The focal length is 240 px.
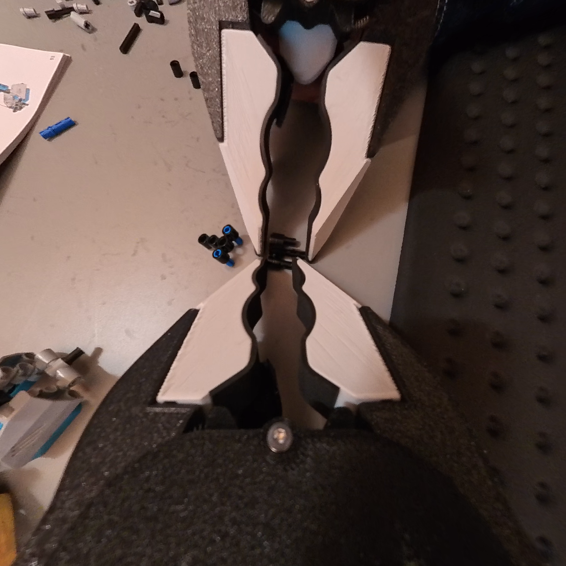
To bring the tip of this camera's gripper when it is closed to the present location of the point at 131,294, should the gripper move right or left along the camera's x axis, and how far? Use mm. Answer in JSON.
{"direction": "left", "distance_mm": 95}

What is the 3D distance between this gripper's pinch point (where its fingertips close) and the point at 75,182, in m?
0.16

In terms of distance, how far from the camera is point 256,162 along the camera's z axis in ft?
0.39

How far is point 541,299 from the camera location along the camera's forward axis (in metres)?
0.13

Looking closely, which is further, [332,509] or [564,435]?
[564,435]

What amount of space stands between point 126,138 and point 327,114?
0.16 m

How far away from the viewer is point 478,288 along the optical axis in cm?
13.4

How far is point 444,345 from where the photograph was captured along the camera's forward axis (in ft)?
0.41

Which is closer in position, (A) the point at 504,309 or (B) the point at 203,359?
(B) the point at 203,359

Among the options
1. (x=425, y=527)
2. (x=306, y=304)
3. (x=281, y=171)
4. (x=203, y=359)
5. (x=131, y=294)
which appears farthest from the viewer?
(x=281, y=171)

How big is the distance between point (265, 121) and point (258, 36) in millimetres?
29

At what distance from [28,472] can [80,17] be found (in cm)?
32.8

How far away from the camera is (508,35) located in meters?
0.18

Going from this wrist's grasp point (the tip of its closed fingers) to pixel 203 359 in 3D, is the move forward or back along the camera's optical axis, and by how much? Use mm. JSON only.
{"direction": "back", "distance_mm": 79}

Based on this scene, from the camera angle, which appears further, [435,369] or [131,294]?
[131,294]

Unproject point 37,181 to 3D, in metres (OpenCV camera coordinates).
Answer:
(-0.172, -0.071, 0.167)

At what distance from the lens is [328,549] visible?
38mm

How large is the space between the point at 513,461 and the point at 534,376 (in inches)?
1.68

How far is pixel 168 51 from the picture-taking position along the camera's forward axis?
19.9 cm

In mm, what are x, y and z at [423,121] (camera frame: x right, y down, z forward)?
(108, -125, 183)

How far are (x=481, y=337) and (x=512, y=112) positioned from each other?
0.16 m

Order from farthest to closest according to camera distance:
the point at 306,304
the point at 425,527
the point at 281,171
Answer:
1. the point at 281,171
2. the point at 306,304
3. the point at 425,527

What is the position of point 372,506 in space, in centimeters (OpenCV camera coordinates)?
(1.6, 4.0, 4.2)

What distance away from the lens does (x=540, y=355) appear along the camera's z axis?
12.5cm

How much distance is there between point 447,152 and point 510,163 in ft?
0.13

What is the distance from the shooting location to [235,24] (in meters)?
0.10

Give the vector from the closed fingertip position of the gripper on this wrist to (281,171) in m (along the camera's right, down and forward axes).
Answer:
(-0.001, -0.067, 0.021)
